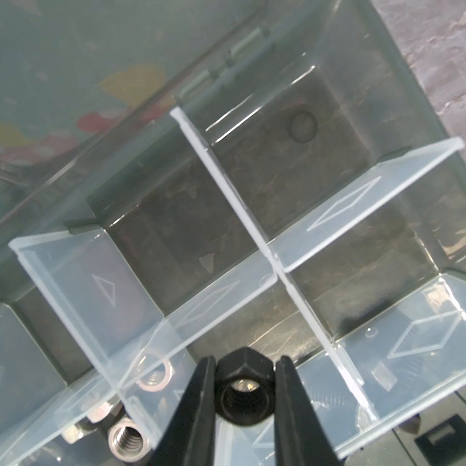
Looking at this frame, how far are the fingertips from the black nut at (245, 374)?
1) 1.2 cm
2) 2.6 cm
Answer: 1
